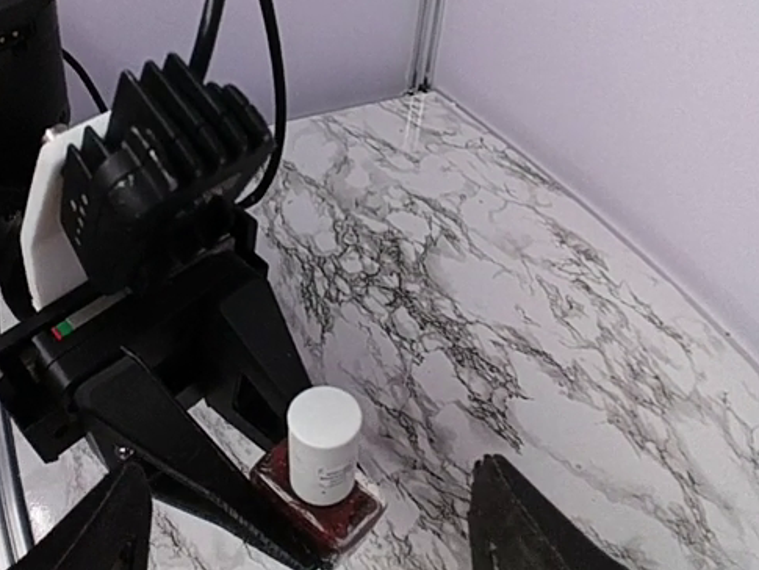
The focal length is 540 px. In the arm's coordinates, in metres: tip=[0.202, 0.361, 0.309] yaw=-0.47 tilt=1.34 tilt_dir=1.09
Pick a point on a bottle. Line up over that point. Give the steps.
Bottle: pixel (309, 473)
Where the gripper would land: (302, 555)
Error right in the picture ≈ -0.001 m
Error up in the picture ≈ 0.010 m
Picture right, in the arm's axes = (cos(yaw), sin(yaw)) = (cos(-0.47), sin(-0.47)) = (0.892, -0.453)
Picture up, in the arm's axes = (-sin(yaw), cos(yaw)) = (0.453, 0.892)
Move = error right × picture right + error up × picture up = -0.001 × (0.892, -0.453) + 0.010 × (0.453, 0.892) = (0.004, 0.009) m
Goal = tip + move = (0.202, 0.361) + (0.004, 0.009) = (0.206, 0.370) m
Distance to move = √(0.004² + 0.009²) = 0.010 m
Lined up before the move (within 0.02 m)? 0.010 < 0.02, so yes
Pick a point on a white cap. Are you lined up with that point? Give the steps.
White cap: pixel (323, 417)
Where the gripper would land: (302, 555)
Error right in the picture ≈ 0.002 m
Error up in the picture ≈ 0.017 m
Picture right, in the arm's axes = (cos(yaw), sin(yaw)) = (cos(-0.47), sin(-0.47)) = (0.892, -0.453)
Picture up, in the arm's axes = (-sin(yaw), cos(yaw)) = (0.453, 0.892)
Move = error right × picture right + error up × picture up = 0.002 × (0.892, -0.453) + 0.017 × (0.453, 0.892) = (0.009, 0.014) m
Goal = tip + move = (0.202, 0.361) + (0.009, 0.014) = (0.211, 0.375) m
Distance to move = √(0.009² + 0.014²) = 0.017 m
Lined up (within 0.02 m)? 0.017 < 0.02, so yes
